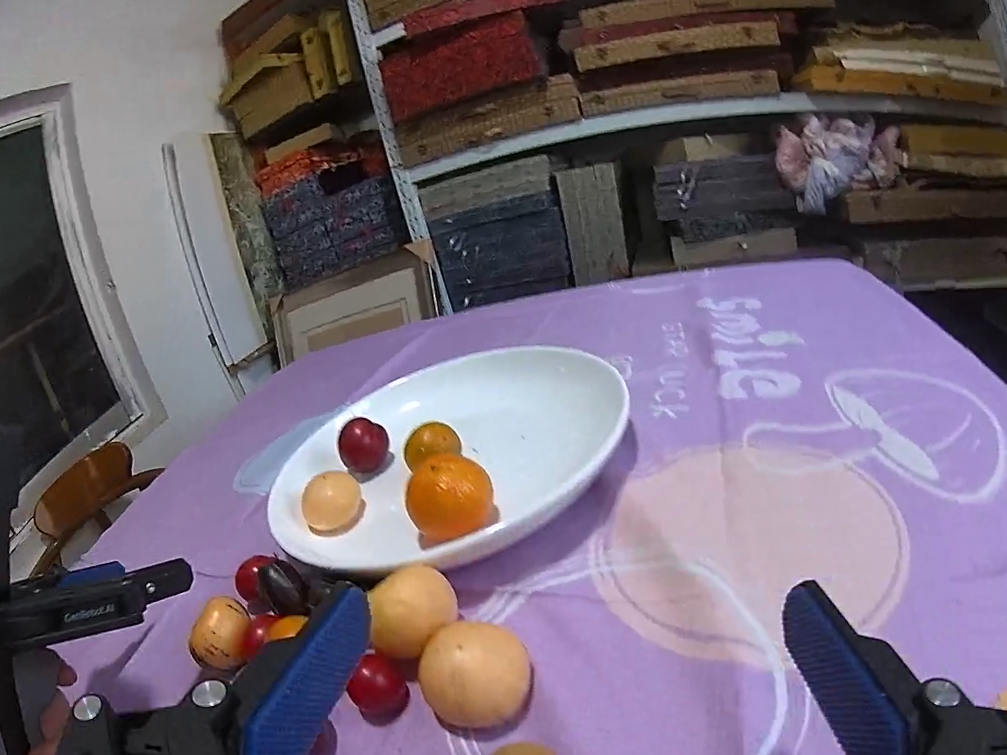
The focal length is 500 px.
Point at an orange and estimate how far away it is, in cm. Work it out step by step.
Location: (449, 493)
Edge pixels: (406, 509), (490, 481)
Span in pixels = sqrt((490 - 406)^2 + (509 - 481)^2) = 89 px
Physical span ≈ 4.8 cm
Depth = focal length * physical span / span in pixels = 500 * 4.8 / 89 = 27.0 cm
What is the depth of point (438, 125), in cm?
114.6
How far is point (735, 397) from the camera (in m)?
0.35
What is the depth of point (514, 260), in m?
1.38
